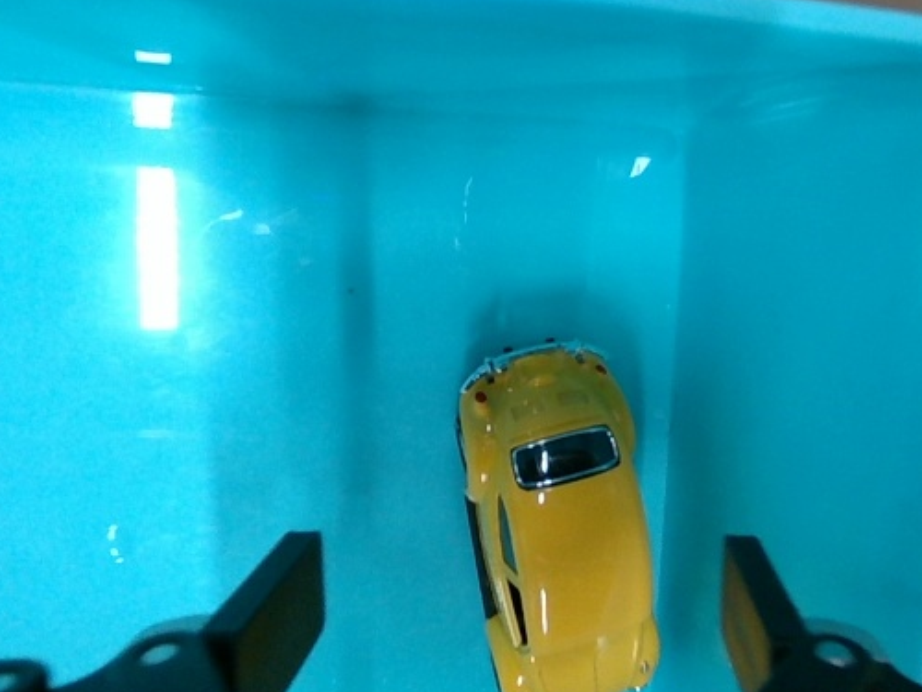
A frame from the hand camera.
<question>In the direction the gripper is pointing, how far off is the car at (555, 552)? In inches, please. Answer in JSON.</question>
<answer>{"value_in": 0.4}</answer>
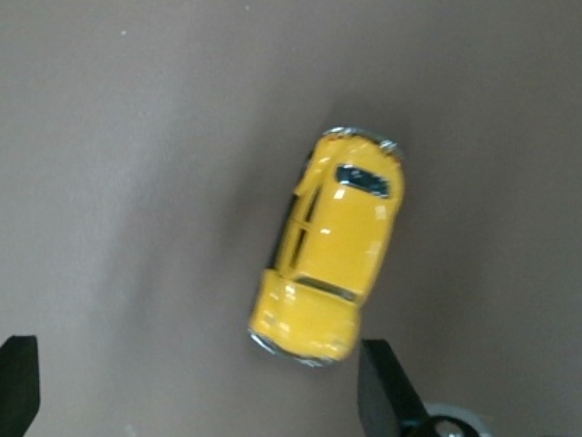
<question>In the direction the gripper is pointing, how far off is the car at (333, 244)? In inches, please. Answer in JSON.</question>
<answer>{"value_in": 2.9}</answer>
